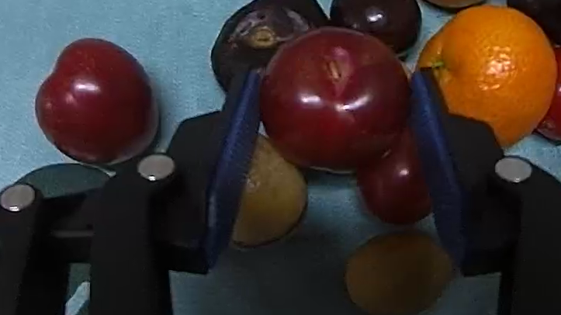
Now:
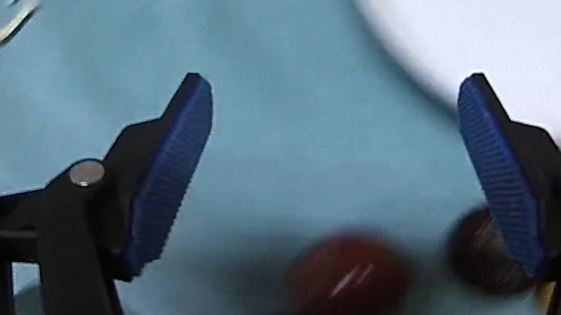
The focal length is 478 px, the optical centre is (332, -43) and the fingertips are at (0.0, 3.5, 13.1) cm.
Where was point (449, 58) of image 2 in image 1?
out of view
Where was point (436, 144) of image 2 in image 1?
out of view
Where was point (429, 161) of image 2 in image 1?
out of view
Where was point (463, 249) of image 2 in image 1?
[220, 49]
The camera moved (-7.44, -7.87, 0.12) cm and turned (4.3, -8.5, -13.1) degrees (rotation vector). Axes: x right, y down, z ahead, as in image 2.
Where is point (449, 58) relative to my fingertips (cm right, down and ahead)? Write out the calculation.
Same point in image 1: out of view, so can't triangulate
Depth ≈ 24.3 cm
Right of the camera ≈ 6.2 cm
Down from the camera ≈ 5.4 cm
Offset = (right, down, depth) - fingertips = (6.2, 5.4, 24.3) - (0.0, 3.5, 13.1) = (6.2, 1.9, 11.2) cm
Between the fingers? no
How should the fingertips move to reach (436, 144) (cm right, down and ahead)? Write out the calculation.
Same point in image 1: out of view, so can't triangulate
Depth ≈ 21.0 cm
Right of the camera ≈ 4.9 cm
Down from the camera ≈ 8.9 cm
Offset = (right, down, depth) - fingertips = (4.9, 8.9, 21.0) - (0.0, 3.5, 13.1) = (4.9, 5.4, 7.9) cm
Between the fingers? no
